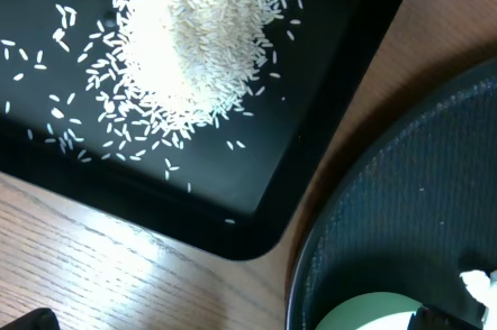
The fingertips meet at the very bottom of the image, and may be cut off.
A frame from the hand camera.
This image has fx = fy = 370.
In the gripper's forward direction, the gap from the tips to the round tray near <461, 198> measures 153 millimetres.
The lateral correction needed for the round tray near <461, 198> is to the right.
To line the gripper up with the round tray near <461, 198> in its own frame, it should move 156 millimetres to the right and 38 millimetres down.
